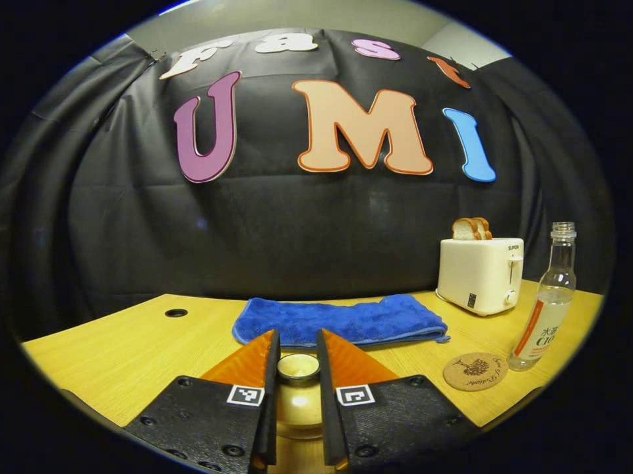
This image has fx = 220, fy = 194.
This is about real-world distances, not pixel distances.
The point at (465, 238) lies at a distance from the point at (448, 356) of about 27.5cm.
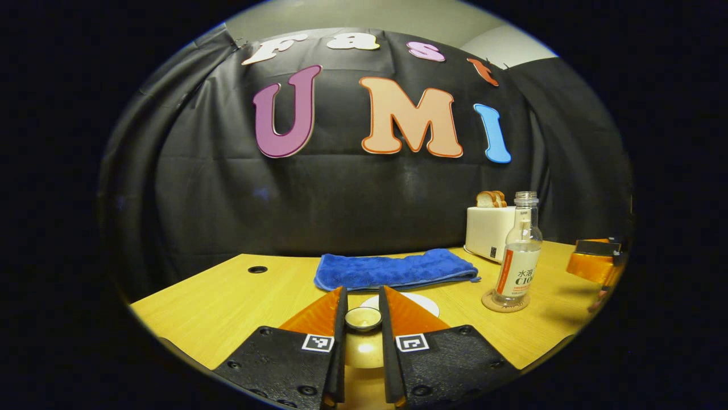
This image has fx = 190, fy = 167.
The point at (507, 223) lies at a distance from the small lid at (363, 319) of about 41.2cm.
